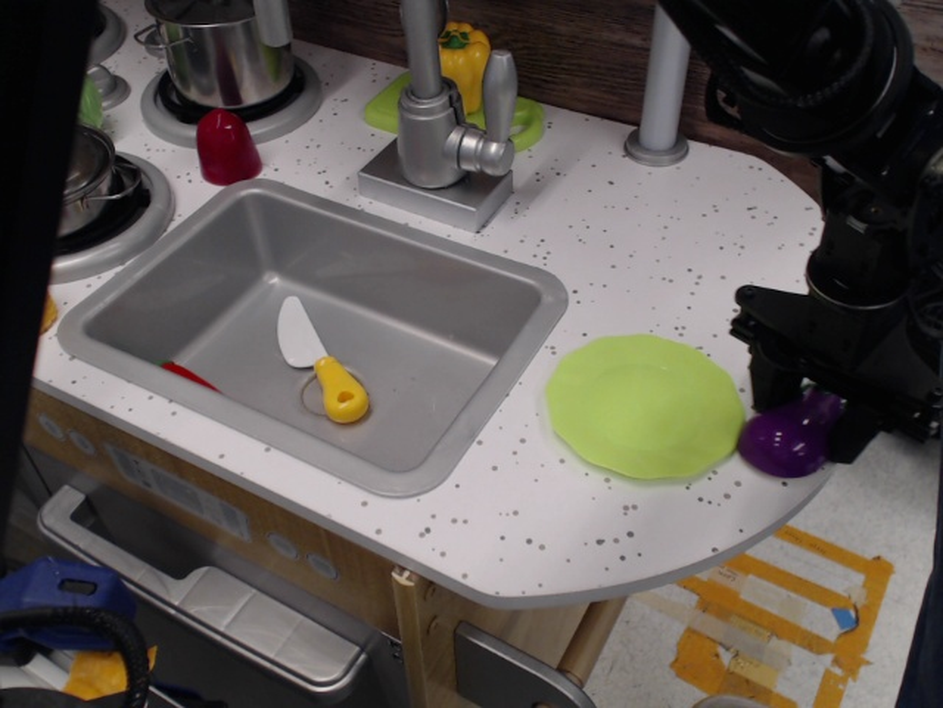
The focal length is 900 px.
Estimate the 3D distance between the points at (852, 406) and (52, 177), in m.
0.36
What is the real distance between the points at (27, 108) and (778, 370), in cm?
37.3
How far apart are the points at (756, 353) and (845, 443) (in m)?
0.06
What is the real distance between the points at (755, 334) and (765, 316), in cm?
1.9
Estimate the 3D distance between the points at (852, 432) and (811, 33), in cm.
23.3
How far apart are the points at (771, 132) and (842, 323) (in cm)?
14.2
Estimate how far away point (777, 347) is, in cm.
42.5
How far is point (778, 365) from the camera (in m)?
0.42
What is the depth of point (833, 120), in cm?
25.5
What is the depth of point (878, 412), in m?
0.39
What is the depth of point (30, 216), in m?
0.14
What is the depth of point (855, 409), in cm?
40.0
